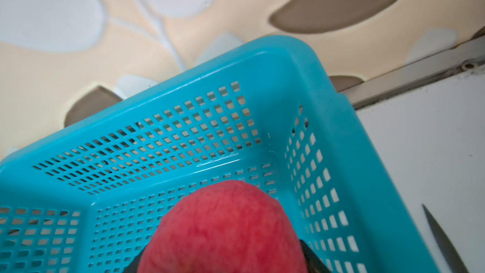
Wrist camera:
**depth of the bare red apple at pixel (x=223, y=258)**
About 6.4 centimetres from the camera.

